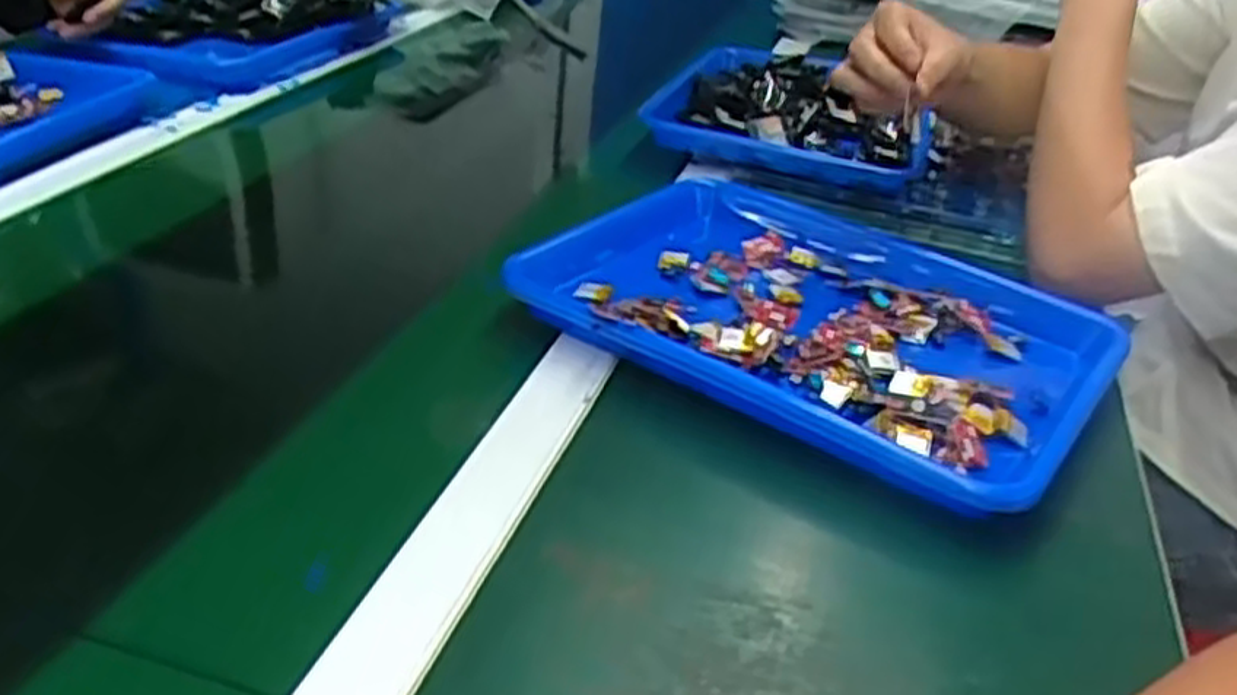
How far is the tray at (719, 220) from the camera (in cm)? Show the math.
Endpoints: (525, 250), (1062, 464)
Physical span ≈ 37.1 cm
Apparent span = sqrt((1062 - 525)^2 + (464 - 250)^2) = 578 px
Focal length ≈ 1040 px
Depth = focal length * physical span / apparent span = 1040 * 37.1 / 578 = 66.8 cm
